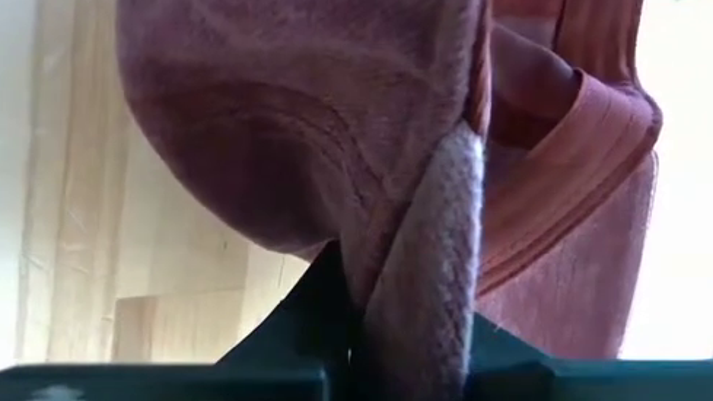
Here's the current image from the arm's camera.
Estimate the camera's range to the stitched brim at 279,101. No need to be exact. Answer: About 10cm
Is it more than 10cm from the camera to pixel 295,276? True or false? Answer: True
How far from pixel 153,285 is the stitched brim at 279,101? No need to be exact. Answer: About 8cm
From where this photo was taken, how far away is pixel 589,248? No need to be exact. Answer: About 17cm
